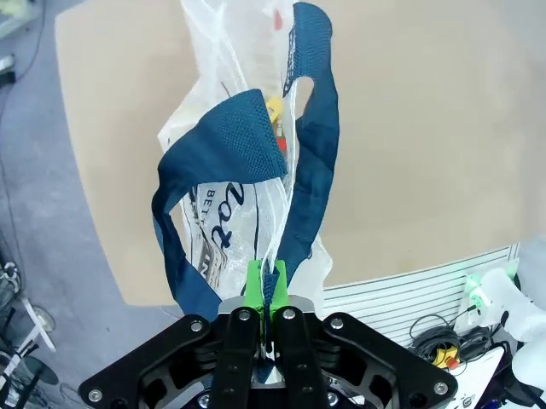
### How far does the point at (116, 43) lie from the point of view of this shot in m?
approximately 0.404 m

### What is the depth value of the point at (371, 370) in m?
approximately 0.085 m

### What's the depth to the point at (242, 177) in m?
approximately 0.132 m

### What's the camera's distance to the point at (171, 341) in m?
approximately 0.092 m

### What depth does the camera see the point at (180, 164) at in m?
approximately 0.138 m

### How far into the scene is the point at (182, 158), counting from the camera in m?
approximately 0.136 m

### For this image, determine the depth of the point at (229, 124). (in m)
approximately 0.123 m

